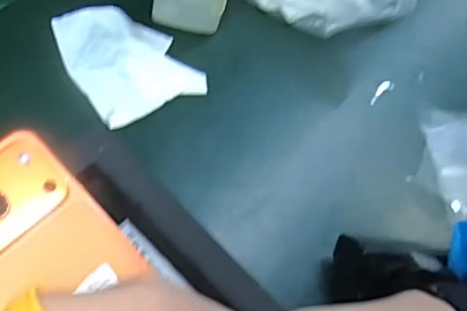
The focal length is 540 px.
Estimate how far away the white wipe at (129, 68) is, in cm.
38.6
